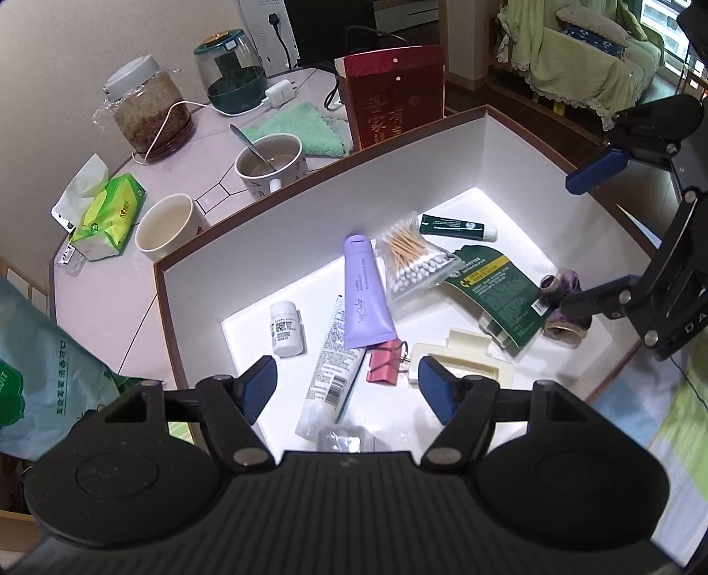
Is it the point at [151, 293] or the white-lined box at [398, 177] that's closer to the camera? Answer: Closer: the white-lined box at [398, 177]
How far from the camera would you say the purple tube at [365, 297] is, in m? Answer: Its depth is about 0.283 m.
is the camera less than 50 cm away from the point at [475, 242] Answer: Yes.
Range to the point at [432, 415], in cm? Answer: The point at [432, 415] sits about 24.8 cm away.
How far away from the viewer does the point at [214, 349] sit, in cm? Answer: It's roughly 26.3 cm from the lens.
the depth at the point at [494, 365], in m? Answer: About 0.232 m from the camera.
